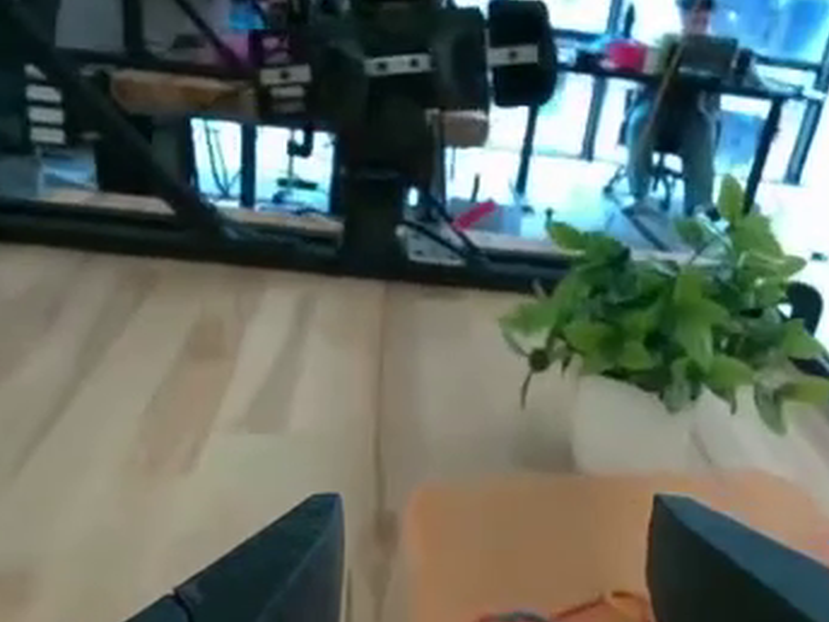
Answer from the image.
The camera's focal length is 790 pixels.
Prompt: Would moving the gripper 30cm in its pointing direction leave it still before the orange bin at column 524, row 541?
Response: No

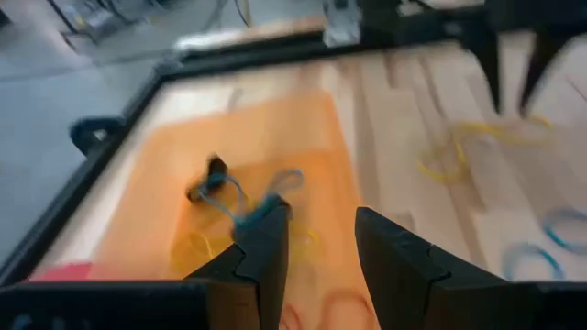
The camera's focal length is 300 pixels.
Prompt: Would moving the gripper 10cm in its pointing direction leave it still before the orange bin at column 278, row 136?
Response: Yes

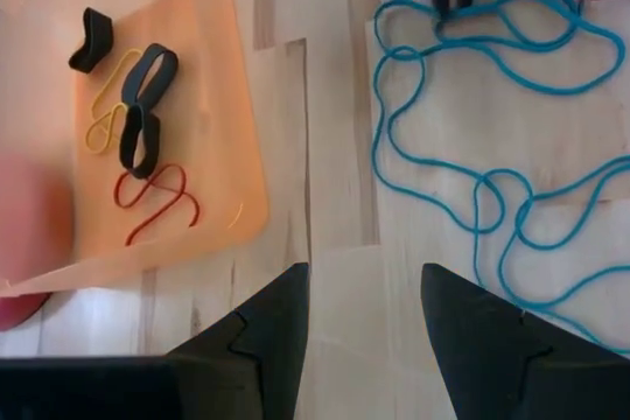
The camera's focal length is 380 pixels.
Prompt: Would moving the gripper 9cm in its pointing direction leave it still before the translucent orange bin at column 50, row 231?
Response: Yes

